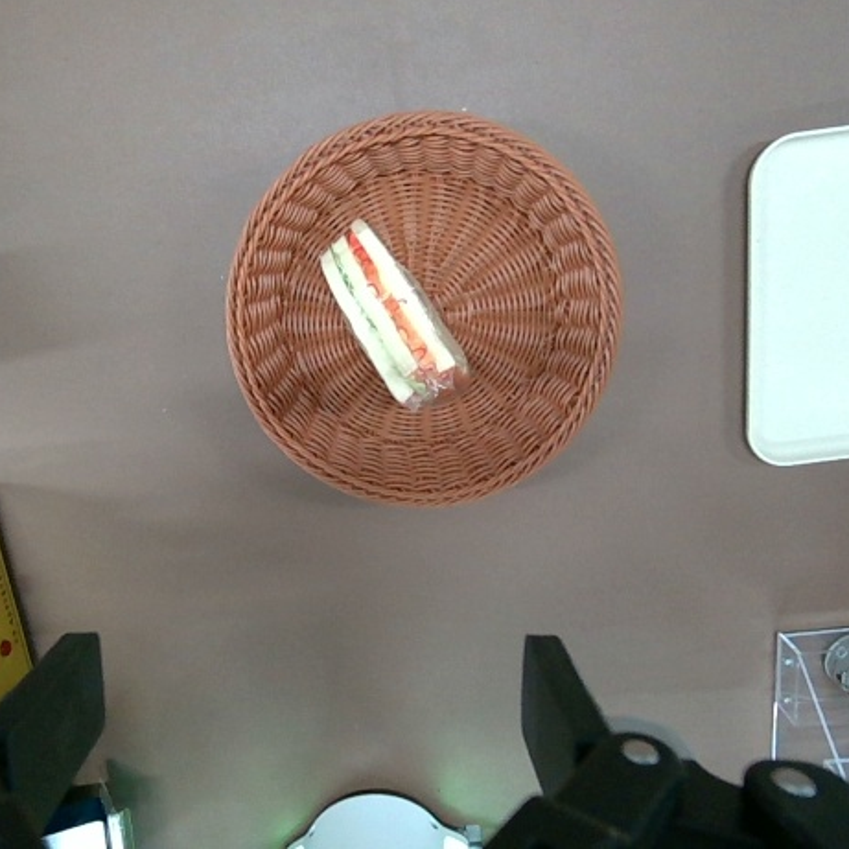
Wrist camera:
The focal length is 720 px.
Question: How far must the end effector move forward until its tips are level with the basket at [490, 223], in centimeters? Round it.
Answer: 41

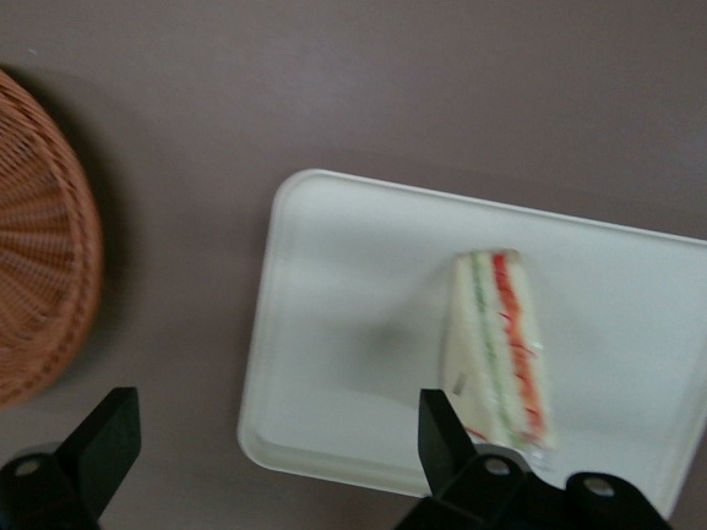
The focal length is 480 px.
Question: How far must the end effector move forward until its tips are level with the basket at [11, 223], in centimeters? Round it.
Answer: 23

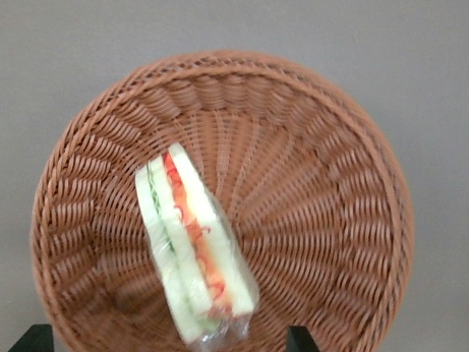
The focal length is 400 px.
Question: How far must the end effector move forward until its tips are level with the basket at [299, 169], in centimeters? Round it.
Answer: 18

